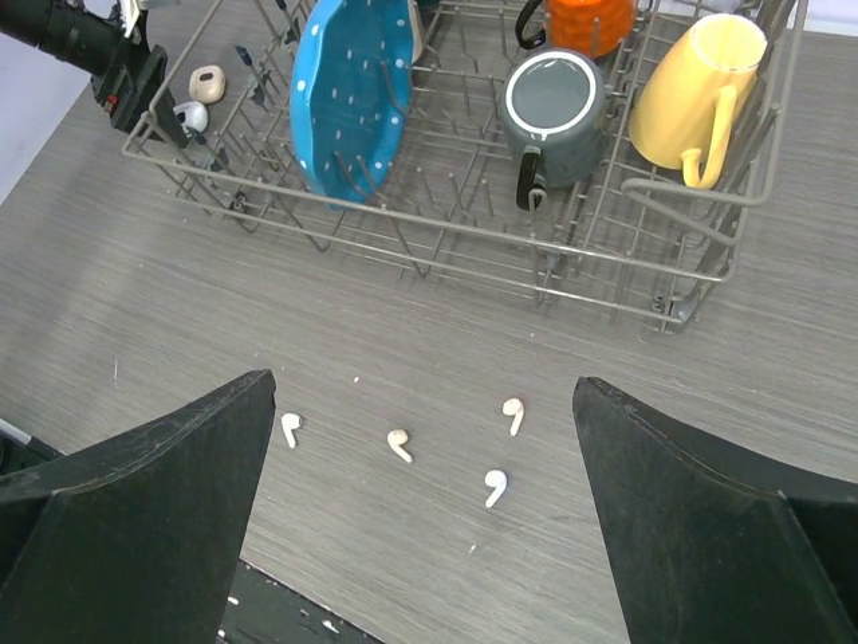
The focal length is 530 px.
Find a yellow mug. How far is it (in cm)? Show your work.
Pixel: (689, 103)
Endpoints: (652, 78), (740, 110)
Span in pixels = √((740 - 652)² + (110 - 78)²) = 94 px
Actual span ≈ 7.5 cm
Distance from the camera = focal length × actual span / span in pixels = 530 × 7.5 / 94 = 42.3 cm
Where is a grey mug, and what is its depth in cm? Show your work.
Pixel: (555, 99)
Endpoints: (544, 51), (568, 186)
Span in pixels = √((568 - 544)² + (186 - 51)²) = 137 px
Actual span ≈ 11.3 cm
Distance from the camera = focal length × actual span / span in pixels = 530 × 11.3 / 137 = 43.7 cm
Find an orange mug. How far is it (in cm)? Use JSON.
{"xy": [587, 27], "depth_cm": 49.9}
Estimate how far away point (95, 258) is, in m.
0.63
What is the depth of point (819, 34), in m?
0.54
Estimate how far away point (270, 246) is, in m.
0.58
